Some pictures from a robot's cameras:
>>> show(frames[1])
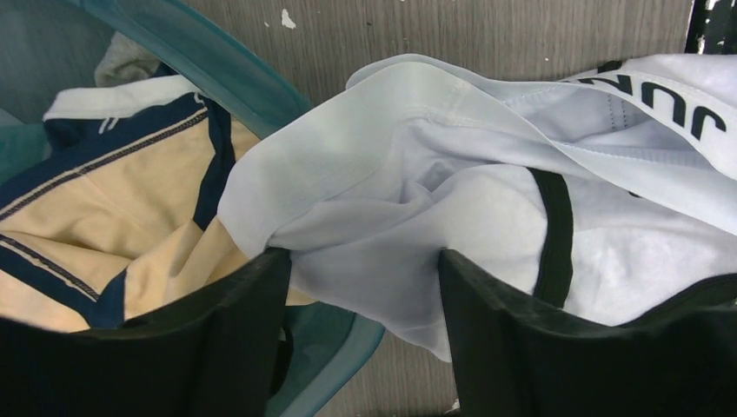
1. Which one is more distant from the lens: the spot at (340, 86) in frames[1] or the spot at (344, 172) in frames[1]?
The spot at (340, 86) in frames[1].
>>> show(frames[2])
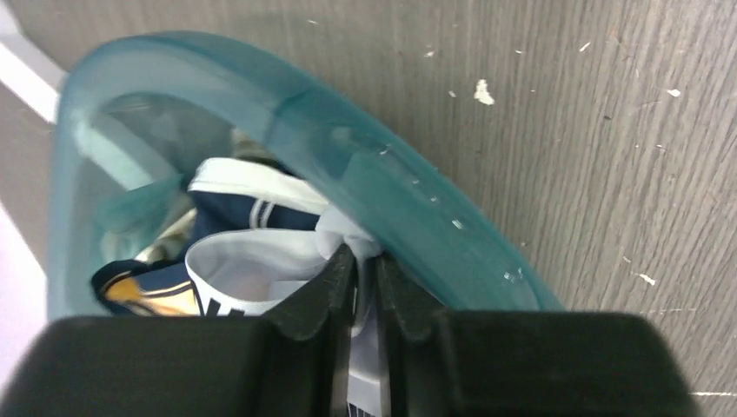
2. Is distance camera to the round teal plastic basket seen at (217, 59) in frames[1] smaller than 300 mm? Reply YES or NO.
YES.
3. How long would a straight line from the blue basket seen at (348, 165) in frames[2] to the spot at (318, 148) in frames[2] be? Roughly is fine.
9 mm.
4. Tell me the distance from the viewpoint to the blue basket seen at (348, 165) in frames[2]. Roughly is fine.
100 mm.
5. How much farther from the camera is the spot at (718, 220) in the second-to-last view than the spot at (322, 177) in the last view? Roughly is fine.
44 mm.
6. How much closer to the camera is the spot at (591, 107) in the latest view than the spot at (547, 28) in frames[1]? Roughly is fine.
40 mm.
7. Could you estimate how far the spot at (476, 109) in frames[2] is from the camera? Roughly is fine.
156 mm.
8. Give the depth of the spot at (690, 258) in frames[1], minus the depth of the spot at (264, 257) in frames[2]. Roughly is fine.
30 mm.
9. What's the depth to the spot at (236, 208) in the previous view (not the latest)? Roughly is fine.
137 mm.
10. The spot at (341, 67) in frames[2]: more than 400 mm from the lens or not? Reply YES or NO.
NO.
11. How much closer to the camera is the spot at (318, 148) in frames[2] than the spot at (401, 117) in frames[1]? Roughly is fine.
58 mm.
